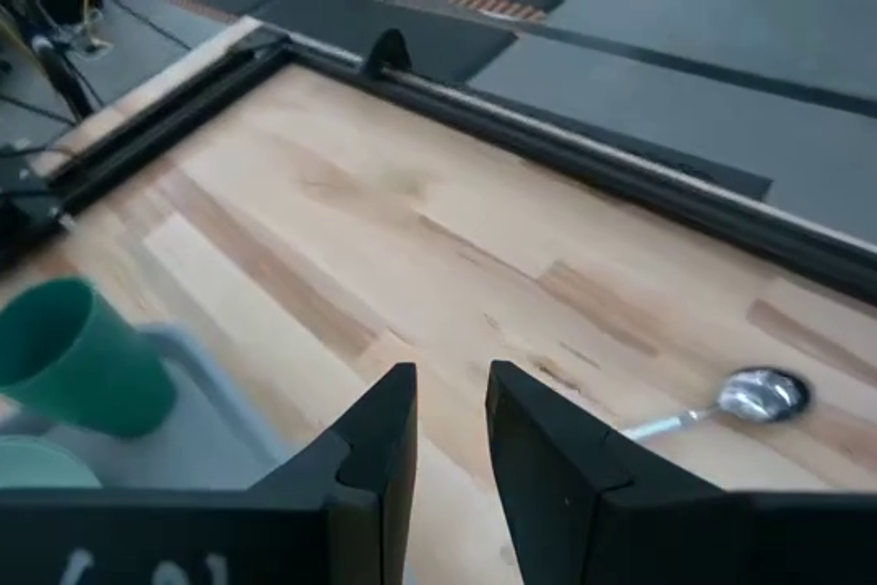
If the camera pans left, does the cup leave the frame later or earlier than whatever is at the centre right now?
later

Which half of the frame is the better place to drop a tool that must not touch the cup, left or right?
right

